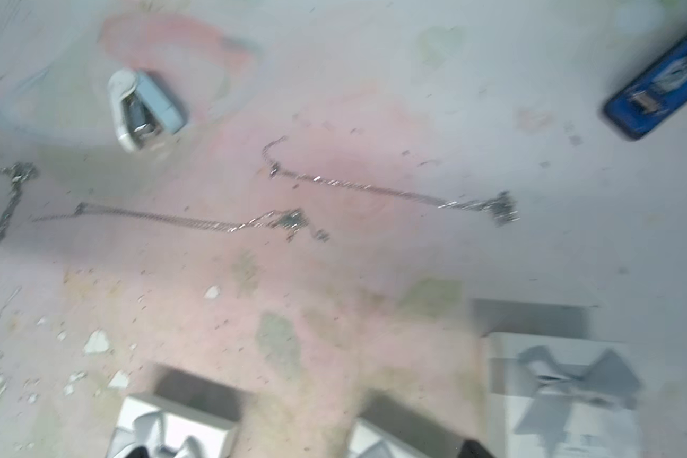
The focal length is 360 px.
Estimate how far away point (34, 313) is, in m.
0.31
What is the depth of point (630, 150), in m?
0.28
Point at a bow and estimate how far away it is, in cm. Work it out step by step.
Position in the image: (608, 387)
Opposite edges: (523, 415), (617, 354)
Span in pixels = √((617 − 523)² + (415 − 354)²) = 112 px
Real span ≈ 6.4 cm
Depth = focal length × real span ÷ span in pixels = 360 × 6.4 ÷ 112 = 20.6 cm
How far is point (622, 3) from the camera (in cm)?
31.5
